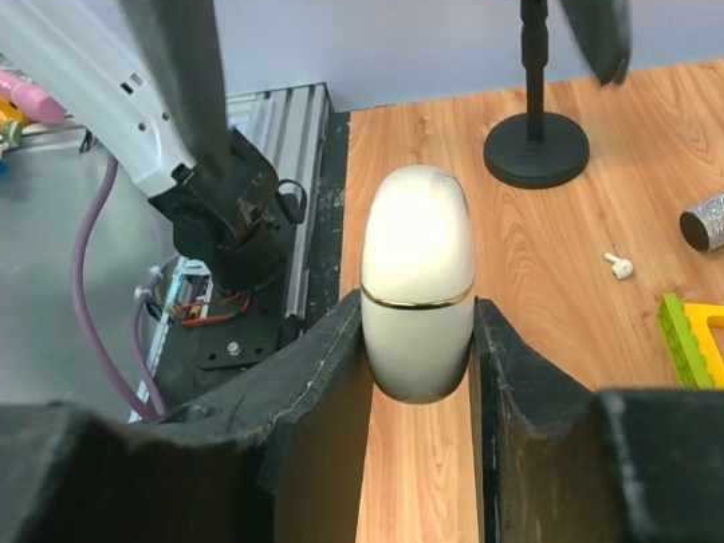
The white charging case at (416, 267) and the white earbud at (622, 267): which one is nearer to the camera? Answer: Closer: the white charging case
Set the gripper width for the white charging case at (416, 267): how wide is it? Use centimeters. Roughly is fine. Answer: That'd be about 2 cm.
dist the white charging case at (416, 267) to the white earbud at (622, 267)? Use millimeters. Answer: Around 419 mm.
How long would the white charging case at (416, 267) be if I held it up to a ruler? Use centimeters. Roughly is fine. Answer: I make the white charging case at (416, 267) about 5 cm.
